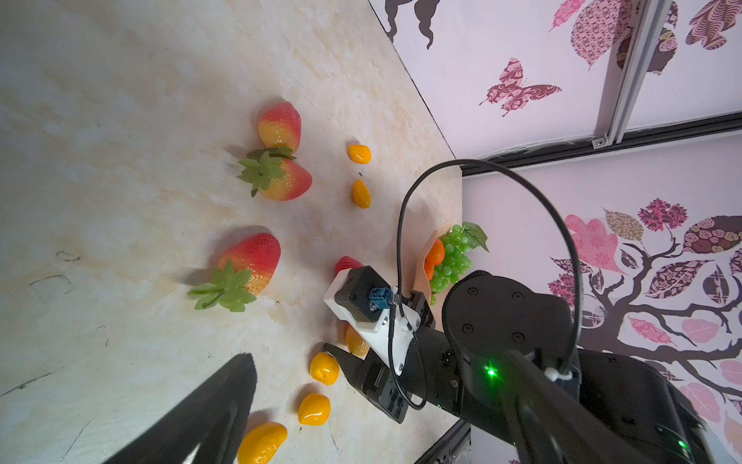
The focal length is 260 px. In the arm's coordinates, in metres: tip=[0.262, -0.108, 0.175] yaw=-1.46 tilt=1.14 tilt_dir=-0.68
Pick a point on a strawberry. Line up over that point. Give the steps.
Strawberry: pixel (245, 266)
Going straight down, the gripper lands at: (181, 330)
Offset right in the image ≈ 0.023 m
Offset up in the image ≈ 0.042 m
Image right, in the arm's axes = (cos(yaw), sin(yaw)) = (cos(-1.46), sin(-1.46)) = (0.111, -0.994)
Image up, in the arm's axes = (-sin(yaw), cos(yaw)) = (0.994, 0.111)
Move = offset right × image right + offset up × image up = 0.023 × (0.111, -0.994) + 0.042 × (0.994, 0.111) = (0.044, -0.018) m
New position = tip + move = (0.262, -0.108) + (0.044, -0.018) = (0.306, -0.126) m
Distance to move = √(0.044² + (-0.018)²) = 0.048 m
Lined up before moving (within 0.02 m)? 0.048 ≥ 0.02, so no
